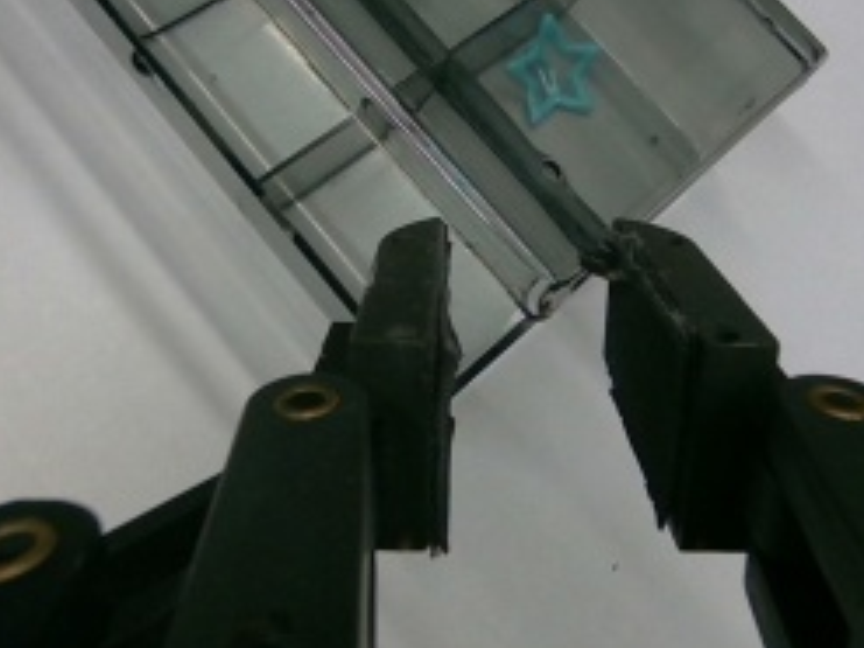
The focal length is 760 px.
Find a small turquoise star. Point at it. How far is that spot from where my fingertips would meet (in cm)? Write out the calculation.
Where the fingertips would meet: pixel (527, 281), depth: about 11.2 cm
Small turquoise star: pixel (554, 85), depth: about 21.6 cm
Ahead = object depth - fingertip depth = 21.6 - 11.2 = 10.4 cm
Right of the fingertips: about 1.6 cm
Down from the fingertips: about -4.9 cm
Distance = sqrt(ahead^2 + right^2 + down^2) = sqrt(10.4^2 + 1.6^2 + (-4.9)^2) = 11.6 cm
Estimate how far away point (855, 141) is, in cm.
23.5
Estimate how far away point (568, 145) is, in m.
0.213
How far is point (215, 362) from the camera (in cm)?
17.8
